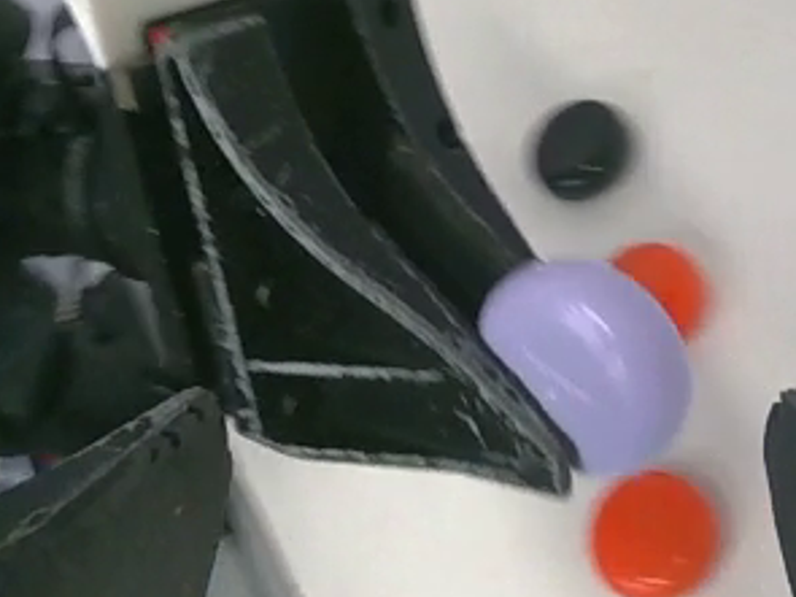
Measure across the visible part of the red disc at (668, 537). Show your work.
Physical span ~ 4.7 cm
Edge pixels: (592, 537), (719, 537)
Apparent span = 719 - 592 = 127 px
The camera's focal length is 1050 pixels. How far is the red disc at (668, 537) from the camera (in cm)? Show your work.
Depth = focal length * physical span / apparent span = 1050 * 4.7 / 127 = 38.9 cm
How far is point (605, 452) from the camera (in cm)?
21.8
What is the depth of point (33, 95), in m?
0.277
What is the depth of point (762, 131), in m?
0.454
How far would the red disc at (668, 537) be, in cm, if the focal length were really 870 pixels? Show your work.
Depth = focal length * physical span / apparent span = 870 * 4.7 / 127 = 32.2 cm
